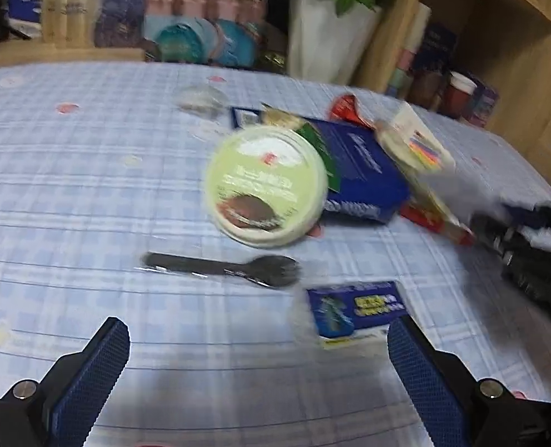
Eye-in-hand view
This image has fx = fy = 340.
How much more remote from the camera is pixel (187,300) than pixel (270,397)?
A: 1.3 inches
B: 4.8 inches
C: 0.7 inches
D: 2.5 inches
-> A
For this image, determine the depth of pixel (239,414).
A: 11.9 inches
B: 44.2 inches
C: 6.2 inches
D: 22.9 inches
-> C
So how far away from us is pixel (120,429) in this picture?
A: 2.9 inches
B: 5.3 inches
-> B
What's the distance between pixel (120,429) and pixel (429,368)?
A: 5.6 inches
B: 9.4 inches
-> A
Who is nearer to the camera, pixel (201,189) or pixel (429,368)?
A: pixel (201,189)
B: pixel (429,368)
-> B
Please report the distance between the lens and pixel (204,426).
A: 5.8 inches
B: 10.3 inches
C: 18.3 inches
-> A
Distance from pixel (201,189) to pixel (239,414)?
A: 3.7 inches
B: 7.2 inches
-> B
